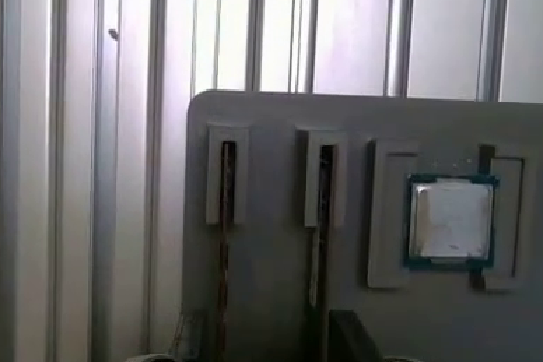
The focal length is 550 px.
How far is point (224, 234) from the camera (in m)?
0.217
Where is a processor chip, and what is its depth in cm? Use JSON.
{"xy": [452, 221], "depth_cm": 21.4}
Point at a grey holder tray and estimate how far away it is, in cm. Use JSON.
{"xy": [536, 120], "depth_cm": 22.3}
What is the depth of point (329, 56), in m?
0.225
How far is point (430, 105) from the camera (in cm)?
22.1
